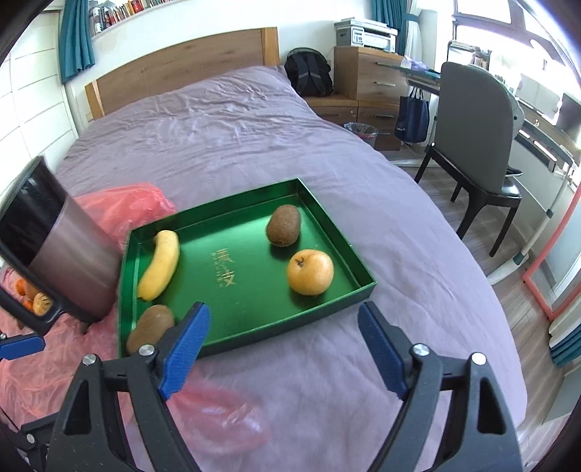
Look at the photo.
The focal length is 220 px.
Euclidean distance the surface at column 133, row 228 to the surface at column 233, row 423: 33cm.
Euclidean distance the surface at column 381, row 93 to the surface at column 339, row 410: 177cm.
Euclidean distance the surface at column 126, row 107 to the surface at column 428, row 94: 210cm.
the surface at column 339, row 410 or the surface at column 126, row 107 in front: The surface at column 339, row 410.
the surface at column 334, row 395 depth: 17cm.
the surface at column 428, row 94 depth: 107cm.
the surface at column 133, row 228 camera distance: 31cm.
